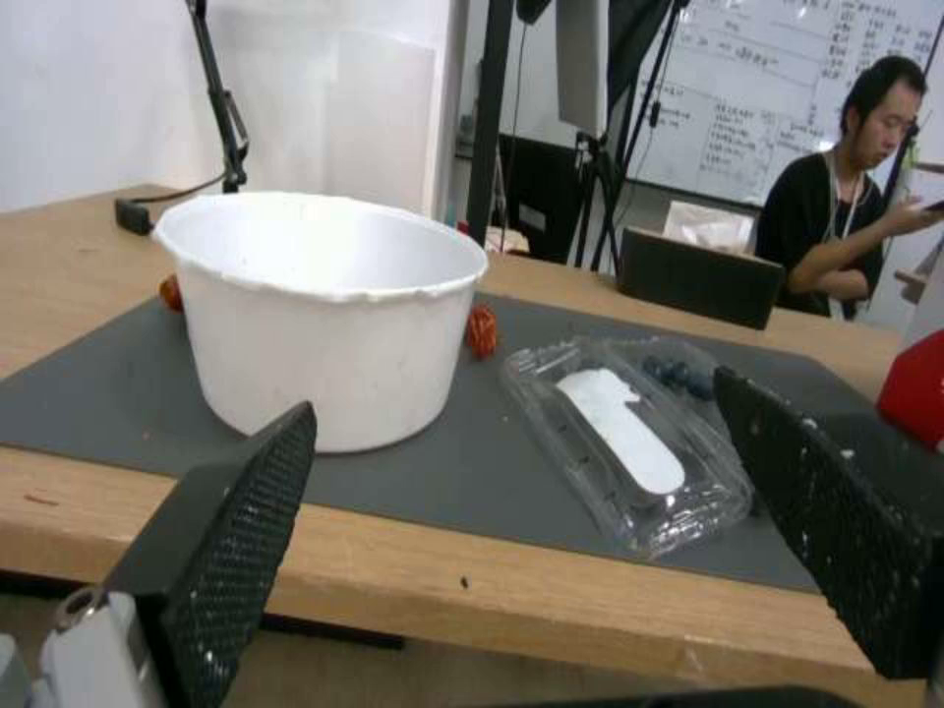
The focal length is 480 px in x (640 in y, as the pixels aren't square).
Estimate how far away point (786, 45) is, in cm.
234.1
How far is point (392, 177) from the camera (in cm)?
77.7
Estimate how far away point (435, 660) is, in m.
1.110
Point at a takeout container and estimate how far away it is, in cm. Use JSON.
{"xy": [325, 301], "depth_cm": 25.9}
